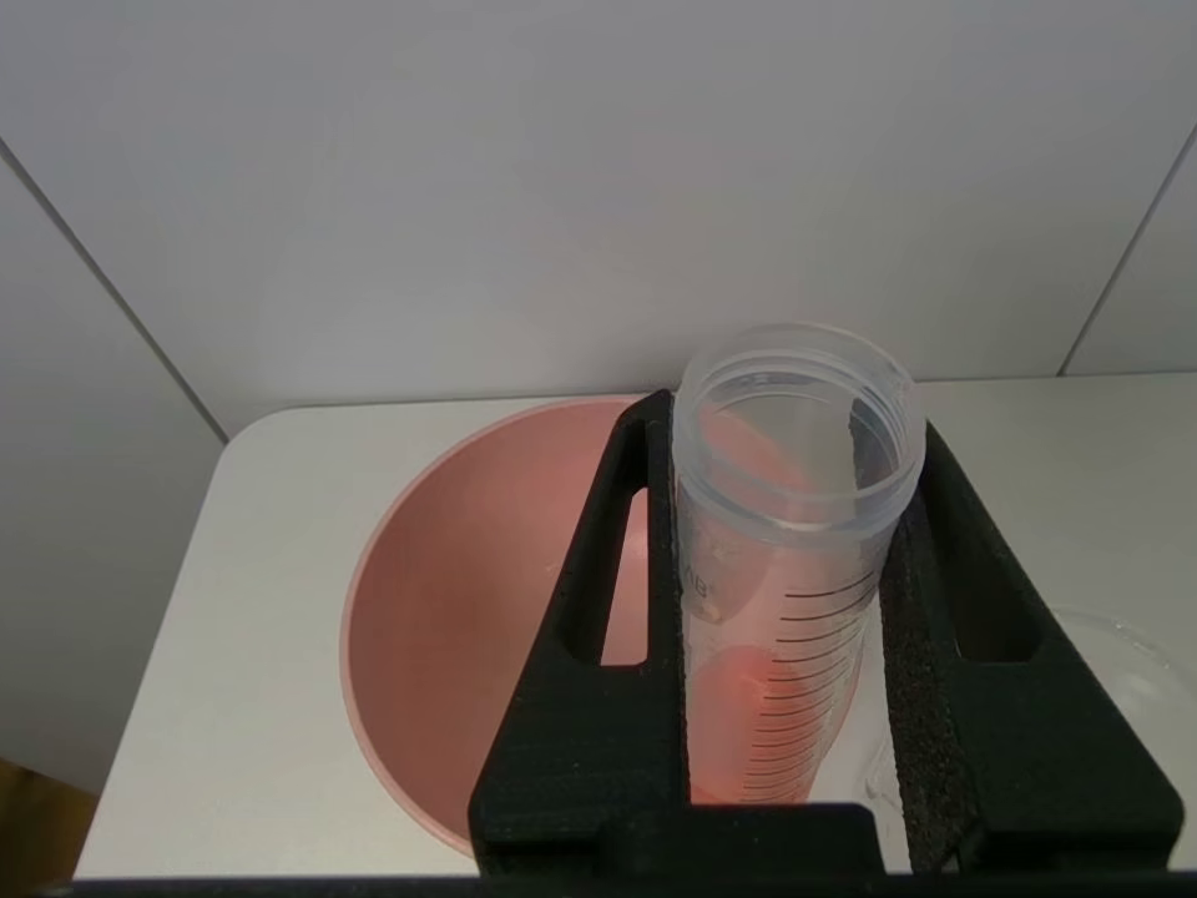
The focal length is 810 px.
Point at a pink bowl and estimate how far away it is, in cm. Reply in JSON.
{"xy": [465, 553], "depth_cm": 27.7}
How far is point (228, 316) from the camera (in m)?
0.32
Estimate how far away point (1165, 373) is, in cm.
39.3
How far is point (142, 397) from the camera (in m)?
0.35
